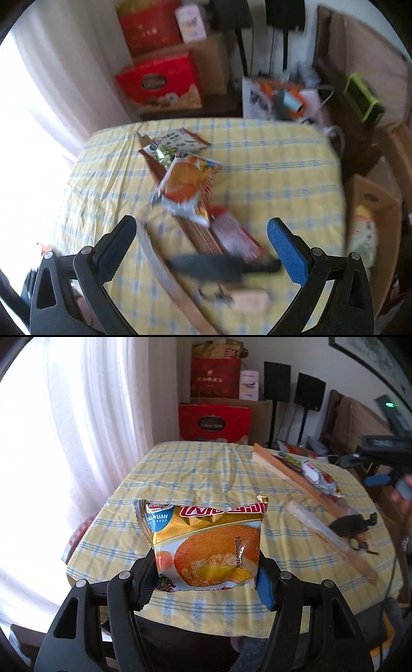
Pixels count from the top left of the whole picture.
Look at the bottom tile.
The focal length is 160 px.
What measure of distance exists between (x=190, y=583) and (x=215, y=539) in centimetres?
3.0

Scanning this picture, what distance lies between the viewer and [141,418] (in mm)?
347

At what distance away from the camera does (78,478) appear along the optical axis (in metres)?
0.331

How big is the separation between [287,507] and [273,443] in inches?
32.76

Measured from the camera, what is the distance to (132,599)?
0.195 feet

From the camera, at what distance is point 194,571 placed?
0.082 metres

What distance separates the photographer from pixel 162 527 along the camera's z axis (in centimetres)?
8.9

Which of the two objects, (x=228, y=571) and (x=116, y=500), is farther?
(x=116, y=500)

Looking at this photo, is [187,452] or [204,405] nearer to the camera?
[187,452]

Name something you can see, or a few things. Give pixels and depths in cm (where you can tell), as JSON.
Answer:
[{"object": "pouch", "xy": [348, 525]}, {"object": "yellow checked table", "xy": [196, 476], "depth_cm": 29.0}, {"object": "long wooden tray", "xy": [304, 489], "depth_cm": 24.9}]

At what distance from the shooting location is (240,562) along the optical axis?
0.269ft

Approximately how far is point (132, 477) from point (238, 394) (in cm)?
64.6

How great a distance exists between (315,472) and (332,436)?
942mm

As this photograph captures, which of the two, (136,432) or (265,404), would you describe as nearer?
(136,432)

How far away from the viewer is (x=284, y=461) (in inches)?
10.86

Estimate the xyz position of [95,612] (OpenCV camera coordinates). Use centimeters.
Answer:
(-5.6, 5.6, 5.2)

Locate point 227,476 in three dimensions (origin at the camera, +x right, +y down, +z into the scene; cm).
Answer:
(4.2, -5.0, 28.9)

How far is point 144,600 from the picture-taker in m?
0.066
